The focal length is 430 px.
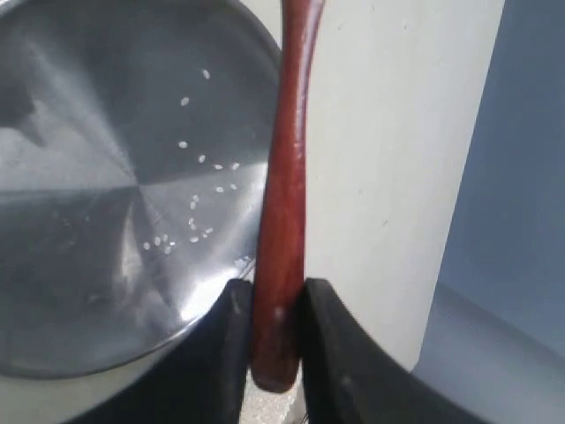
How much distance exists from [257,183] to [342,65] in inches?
4.12

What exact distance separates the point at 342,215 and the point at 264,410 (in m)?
0.169

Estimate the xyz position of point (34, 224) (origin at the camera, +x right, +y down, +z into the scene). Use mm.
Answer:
(-108, 13, 192)

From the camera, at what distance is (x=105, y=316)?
23.7 cm

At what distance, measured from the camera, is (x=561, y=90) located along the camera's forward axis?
0.500 meters

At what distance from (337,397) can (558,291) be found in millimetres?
668

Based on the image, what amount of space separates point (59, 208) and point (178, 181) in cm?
6.1

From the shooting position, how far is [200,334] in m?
0.086

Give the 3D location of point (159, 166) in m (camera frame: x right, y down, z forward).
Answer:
(-0.063, -0.014, 0.226)

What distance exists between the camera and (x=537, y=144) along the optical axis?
0.542 meters

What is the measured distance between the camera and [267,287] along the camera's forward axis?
0.356 feet

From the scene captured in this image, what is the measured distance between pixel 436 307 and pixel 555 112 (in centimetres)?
38.4

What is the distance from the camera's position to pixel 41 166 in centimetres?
18.4

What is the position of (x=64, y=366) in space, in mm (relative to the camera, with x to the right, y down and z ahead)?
(-108, 86, 220)

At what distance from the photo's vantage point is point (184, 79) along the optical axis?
21.2 centimetres

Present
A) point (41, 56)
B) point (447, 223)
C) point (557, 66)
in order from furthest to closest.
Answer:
point (447, 223) → point (557, 66) → point (41, 56)

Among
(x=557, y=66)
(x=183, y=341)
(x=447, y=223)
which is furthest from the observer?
(x=447, y=223)

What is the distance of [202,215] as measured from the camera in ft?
0.854

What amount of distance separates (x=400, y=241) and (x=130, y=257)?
1.169 feet

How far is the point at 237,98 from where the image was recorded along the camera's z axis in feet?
0.781

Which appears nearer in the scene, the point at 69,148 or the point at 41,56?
the point at 41,56

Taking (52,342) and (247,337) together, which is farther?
(52,342)

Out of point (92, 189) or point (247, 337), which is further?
point (92, 189)
